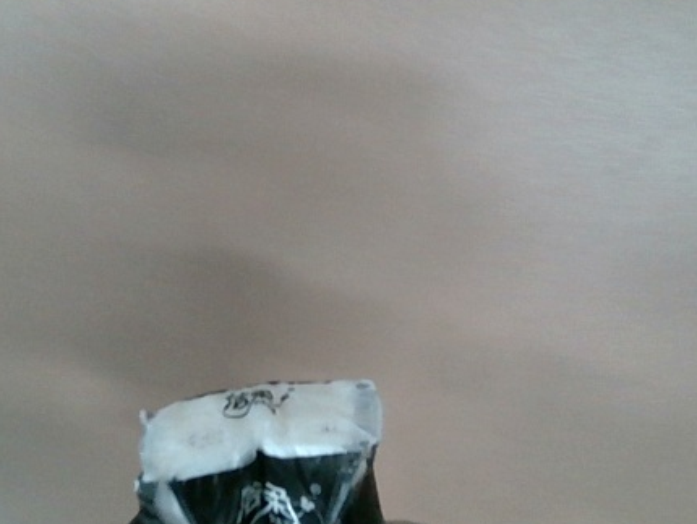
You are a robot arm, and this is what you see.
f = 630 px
- Estimate depth: the spot at pixel 222,187. [cm] Number only.
= 22.7
- closest to cam between the spot at pixel 292,117 and the spot at pixel 98,383?
= spot at pixel 292,117
- Please give distance of the spot at pixel 222,187 from the dark printed wrapper packet near 269,503. [cm] Number only.
= 13.4
- Checking: how far is the dark printed wrapper packet near 269,503 from my camera right now? [cm] Number only.
= 11.9
- Depth to the spot at pixel 73,169, please. [cm] Number only.
= 23.1
- Estimate the distance that separates the spot at pixel 584,481 and the spot at pixel 98,383. [cm] Number only.
= 19.7
- Does the spot at pixel 159,59 sit beyond the 50 centimeters mark from the camera? (Y/N)
= N
